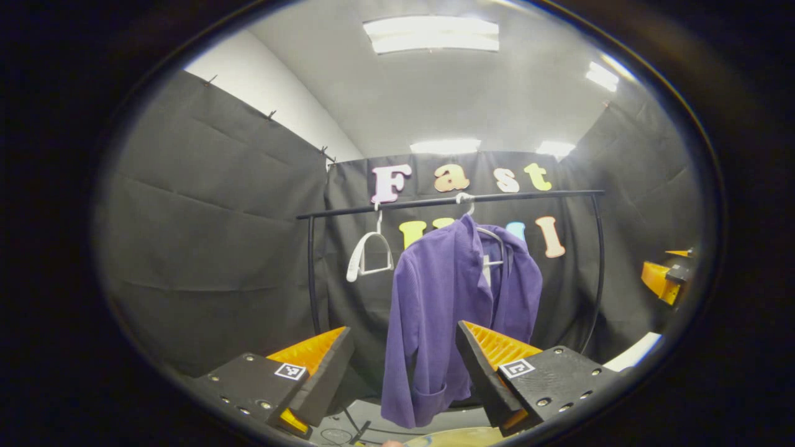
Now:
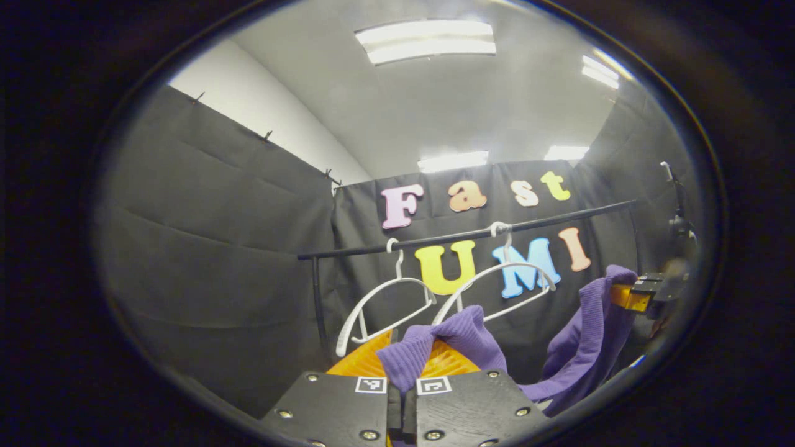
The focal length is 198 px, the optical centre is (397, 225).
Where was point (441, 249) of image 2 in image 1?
[423, 224]
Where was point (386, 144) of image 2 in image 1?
[381, 126]
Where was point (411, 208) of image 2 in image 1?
[399, 186]
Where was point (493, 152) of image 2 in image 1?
[483, 141]
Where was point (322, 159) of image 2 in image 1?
[319, 137]
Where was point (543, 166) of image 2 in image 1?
[528, 157]
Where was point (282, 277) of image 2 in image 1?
[277, 243]
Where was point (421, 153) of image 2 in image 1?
[413, 137]
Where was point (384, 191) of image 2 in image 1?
[375, 169]
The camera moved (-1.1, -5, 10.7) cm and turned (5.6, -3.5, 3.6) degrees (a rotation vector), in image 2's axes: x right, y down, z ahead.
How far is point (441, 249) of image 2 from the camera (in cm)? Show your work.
Match in image 1: (423, 224)
Lens distortion: small
With the camera's turn undone = (423, 224) rotated by (-5.6, 3.5, -3.6) degrees = (436, 241)
Parallax in y = 241 - 249 = -8 px, too small to triangulate
Estimated depth ≈ 106.5 cm
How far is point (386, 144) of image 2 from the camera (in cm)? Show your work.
Match in image 1: (381, 126)
Lens distortion: too large to triangulate
Estimated depth ≈ 254.6 cm
